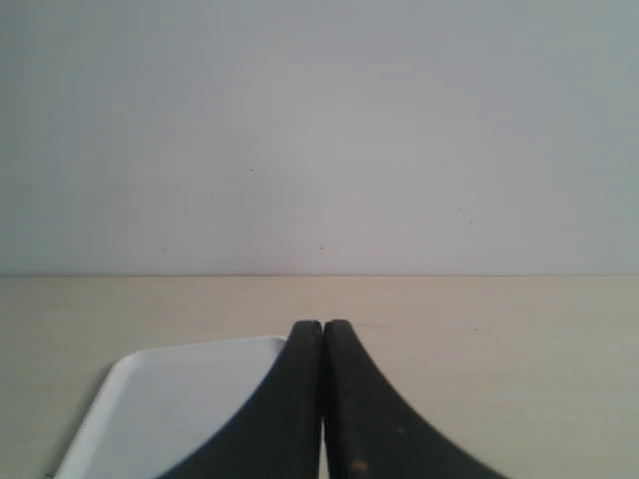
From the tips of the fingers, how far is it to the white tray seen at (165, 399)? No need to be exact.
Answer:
About 42 centimetres.
